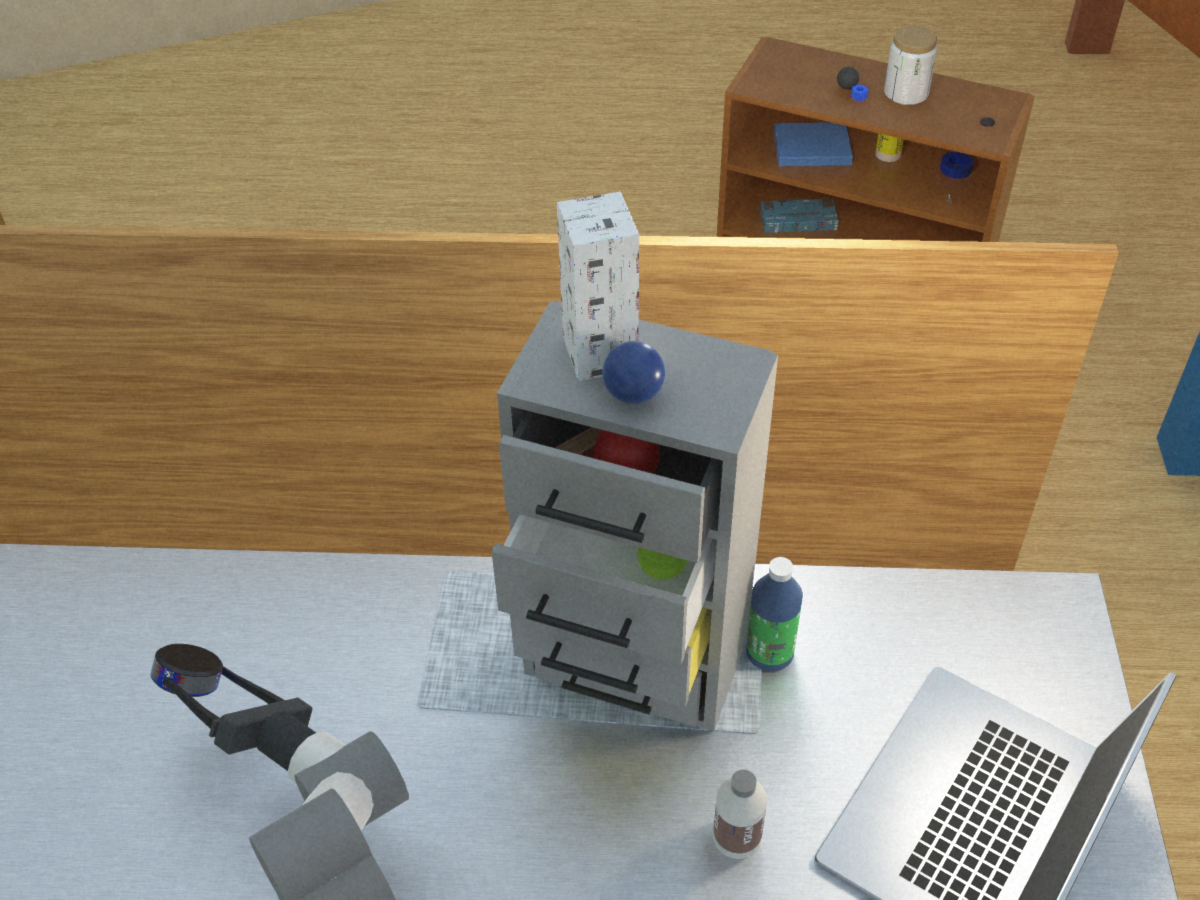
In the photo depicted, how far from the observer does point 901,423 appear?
228.0 centimetres

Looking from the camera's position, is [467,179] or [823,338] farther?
[467,179]

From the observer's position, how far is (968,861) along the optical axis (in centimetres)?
171.4

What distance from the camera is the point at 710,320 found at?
2134 millimetres

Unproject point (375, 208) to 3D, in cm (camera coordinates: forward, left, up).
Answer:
(360.2, 57.6, 61.9)

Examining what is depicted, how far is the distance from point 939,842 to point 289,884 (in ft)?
2.60

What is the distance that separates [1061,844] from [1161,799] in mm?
943

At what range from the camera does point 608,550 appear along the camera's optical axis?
170.2cm

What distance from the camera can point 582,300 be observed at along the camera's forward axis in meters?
1.44

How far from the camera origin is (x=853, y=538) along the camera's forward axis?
250.2 cm

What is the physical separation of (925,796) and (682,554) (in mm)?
524

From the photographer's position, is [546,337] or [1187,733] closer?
[546,337]

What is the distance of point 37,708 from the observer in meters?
1.90

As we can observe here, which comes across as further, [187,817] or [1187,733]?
[1187,733]

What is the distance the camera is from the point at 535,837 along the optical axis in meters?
1.76

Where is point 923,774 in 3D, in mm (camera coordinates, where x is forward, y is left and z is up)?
(1796, -414, -415)

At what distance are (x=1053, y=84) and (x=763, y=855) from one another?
2.88 metres
